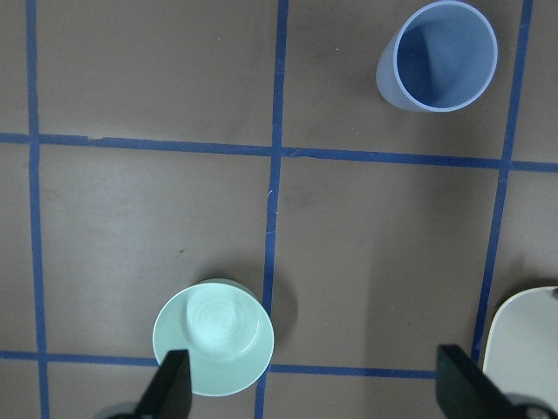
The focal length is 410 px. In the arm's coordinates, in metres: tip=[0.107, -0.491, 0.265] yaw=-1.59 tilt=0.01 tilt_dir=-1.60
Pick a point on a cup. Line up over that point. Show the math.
Cup: at (437, 65)
Where the gripper would land: (290, 235)
Gap right in the picture: about 0.145 m
Gap up in the picture: about 0.166 m
Picture right, in the arm's axes = (cos(yaw), sin(yaw)) = (cos(-1.59), sin(-1.59)) = (-0.019, -1.000)
Picture up, in the arm's axes = (-sin(yaw), cos(yaw)) = (1.000, -0.019)
Move = gap right * picture right + gap up * picture up = 0.145 * (-0.019, -1.000) + 0.166 * (1.000, -0.019) = (0.163, -0.148) m
New position = tip + move = (0.107, -0.491) + (0.163, -0.148) = (0.270, -0.639) m
Length of the move = sqrt(0.163^2 + (-0.148)^2) = 0.220 m
Lined up already (within 0.02 m)? 0.220 >= 0.02, so no
